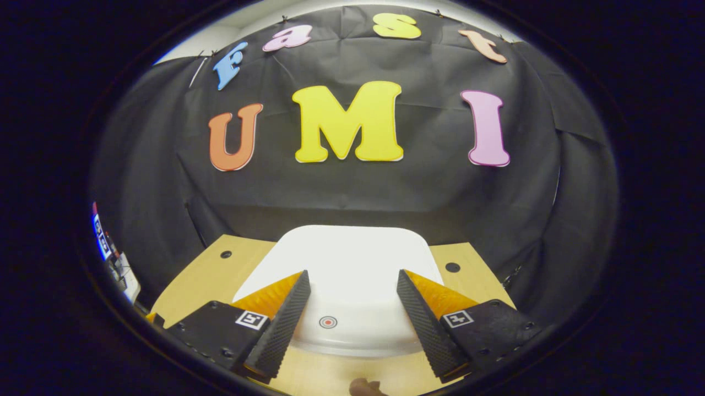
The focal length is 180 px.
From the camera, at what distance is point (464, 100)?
1.292 ft

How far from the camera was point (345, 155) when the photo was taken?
0.536 m

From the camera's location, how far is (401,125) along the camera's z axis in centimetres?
47.5

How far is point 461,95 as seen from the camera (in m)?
0.388

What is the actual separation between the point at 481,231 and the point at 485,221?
0.171ft

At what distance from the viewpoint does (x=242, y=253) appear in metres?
0.590

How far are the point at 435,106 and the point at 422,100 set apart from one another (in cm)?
4.5

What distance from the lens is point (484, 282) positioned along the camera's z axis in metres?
0.392

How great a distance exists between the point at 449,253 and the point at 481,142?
18.25 inches

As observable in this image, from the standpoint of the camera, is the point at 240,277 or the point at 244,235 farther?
the point at 244,235

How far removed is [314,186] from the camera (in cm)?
58.7

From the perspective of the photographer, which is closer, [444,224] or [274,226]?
[444,224]

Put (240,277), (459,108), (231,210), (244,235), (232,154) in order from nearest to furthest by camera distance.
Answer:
(459,108), (240,277), (232,154), (231,210), (244,235)

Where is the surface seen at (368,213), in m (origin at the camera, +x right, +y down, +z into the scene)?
(0.045, 0.040, 0.594)

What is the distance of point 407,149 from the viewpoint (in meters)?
0.502

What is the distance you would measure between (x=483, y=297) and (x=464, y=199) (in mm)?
378

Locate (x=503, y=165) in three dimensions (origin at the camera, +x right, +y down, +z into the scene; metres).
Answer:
(0.500, -0.147, 0.426)
